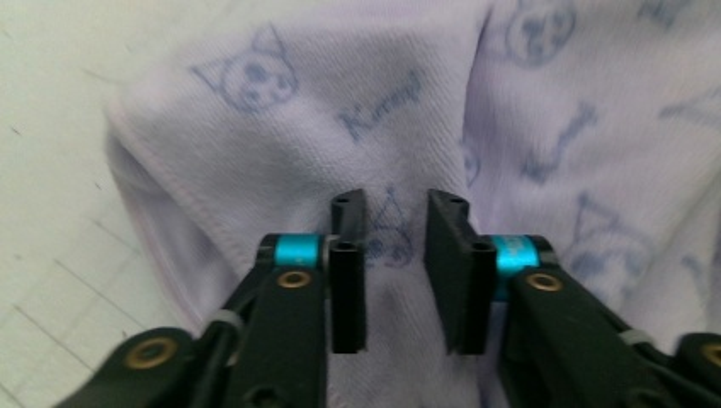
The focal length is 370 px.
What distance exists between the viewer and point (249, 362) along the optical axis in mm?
52

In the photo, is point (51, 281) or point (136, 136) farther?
point (51, 281)

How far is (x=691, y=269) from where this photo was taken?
0.376 feet

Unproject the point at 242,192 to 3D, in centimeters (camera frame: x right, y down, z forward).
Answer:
(-3.9, -0.4, 12.1)

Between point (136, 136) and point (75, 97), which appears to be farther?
point (75, 97)

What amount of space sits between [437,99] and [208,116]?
74 millimetres

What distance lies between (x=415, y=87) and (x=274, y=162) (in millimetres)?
53

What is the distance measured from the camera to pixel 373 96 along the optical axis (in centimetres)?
12.7

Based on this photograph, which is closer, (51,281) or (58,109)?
(51,281)

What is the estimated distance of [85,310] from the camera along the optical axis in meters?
0.137

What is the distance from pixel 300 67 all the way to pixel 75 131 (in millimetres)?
121

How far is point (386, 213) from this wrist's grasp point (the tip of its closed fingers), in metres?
0.007

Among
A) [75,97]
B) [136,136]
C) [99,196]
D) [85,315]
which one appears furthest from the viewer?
[75,97]

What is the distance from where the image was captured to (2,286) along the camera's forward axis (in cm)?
14.2

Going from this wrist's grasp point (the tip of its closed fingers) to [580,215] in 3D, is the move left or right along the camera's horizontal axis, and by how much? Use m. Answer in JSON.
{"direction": "right", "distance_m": 0.061}

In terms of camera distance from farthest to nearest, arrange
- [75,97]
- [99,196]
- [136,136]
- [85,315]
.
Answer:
[75,97] > [99,196] > [85,315] > [136,136]

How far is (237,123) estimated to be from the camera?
11.5 cm

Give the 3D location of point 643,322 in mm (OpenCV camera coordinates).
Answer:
(81, 34, 105)

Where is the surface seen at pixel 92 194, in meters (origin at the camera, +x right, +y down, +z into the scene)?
(-0.115, -0.004, 0.157)

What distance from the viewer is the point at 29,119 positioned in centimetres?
17.5

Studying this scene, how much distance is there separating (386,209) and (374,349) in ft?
0.139

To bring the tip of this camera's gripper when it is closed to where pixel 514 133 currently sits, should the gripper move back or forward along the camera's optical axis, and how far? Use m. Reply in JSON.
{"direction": "forward", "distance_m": 0.025}

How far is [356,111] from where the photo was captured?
12.7 centimetres

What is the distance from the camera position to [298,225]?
0.405 ft

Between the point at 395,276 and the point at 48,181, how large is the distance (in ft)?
0.520

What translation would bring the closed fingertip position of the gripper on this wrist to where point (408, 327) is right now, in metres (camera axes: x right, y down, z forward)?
(0.004, 0.028, -0.009)
